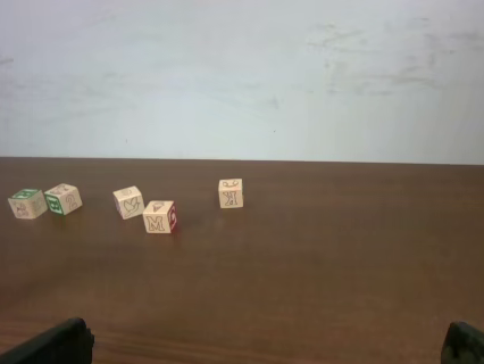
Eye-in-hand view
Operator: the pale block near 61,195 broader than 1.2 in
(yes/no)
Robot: yes
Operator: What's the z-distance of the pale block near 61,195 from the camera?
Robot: 0.488 m or so.
